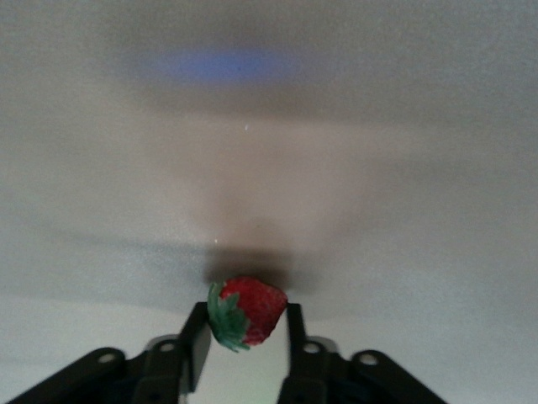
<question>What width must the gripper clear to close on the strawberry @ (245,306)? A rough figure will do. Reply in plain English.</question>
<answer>The true width of the strawberry @ (245,306) is 3 cm.</answer>
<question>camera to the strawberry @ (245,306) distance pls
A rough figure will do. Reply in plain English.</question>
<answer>The range from the camera to the strawberry @ (245,306) is 13 cm.</answer>
